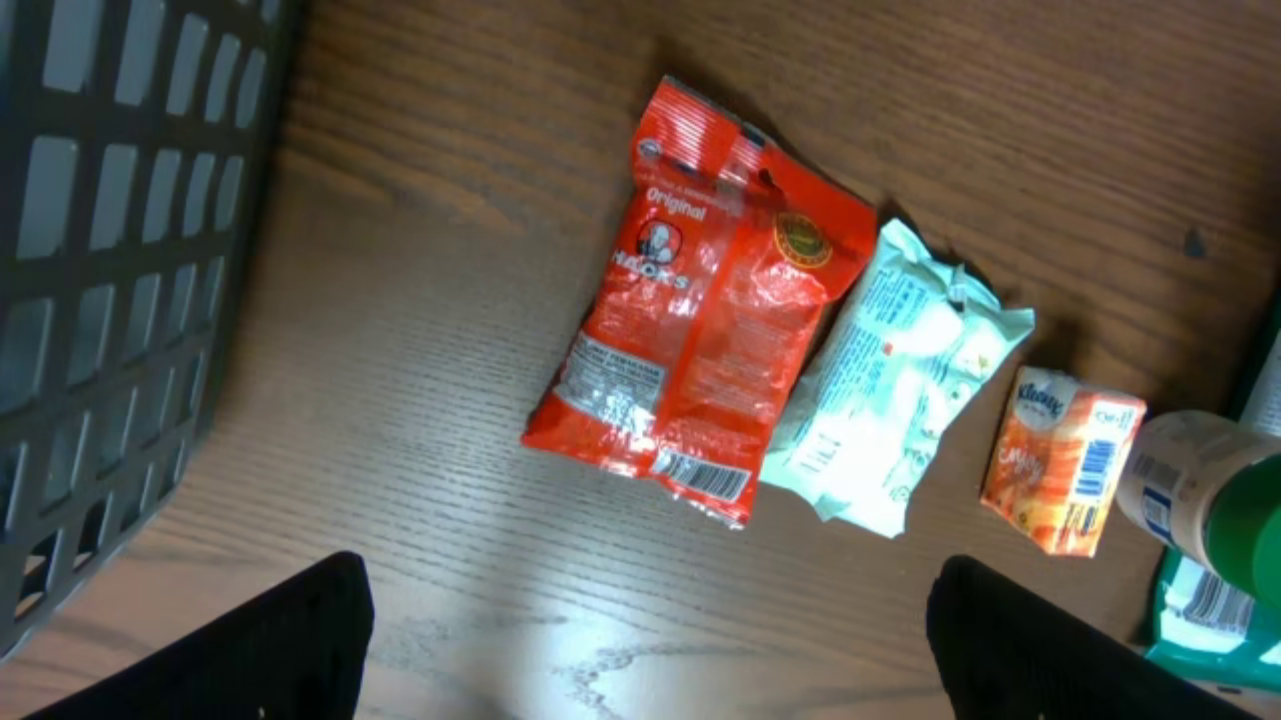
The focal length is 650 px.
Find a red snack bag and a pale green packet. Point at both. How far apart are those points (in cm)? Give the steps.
Red snack bag: at (745, 243), depth ≈ 26.0 cm
Pale green packet: at (923, 341), depth ≈ 28.4 cm
Offset in the image plane ≈ 9.0 cm
Depth offset = 28.4 − 26.0 = 2.4 cm
Total distance = √(offset in the image plane² + depth offset²) = √(9.0² + 2.4²) = 9.3 cm
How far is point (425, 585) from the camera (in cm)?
32.1
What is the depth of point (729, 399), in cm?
27.6
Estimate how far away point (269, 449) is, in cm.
29.9
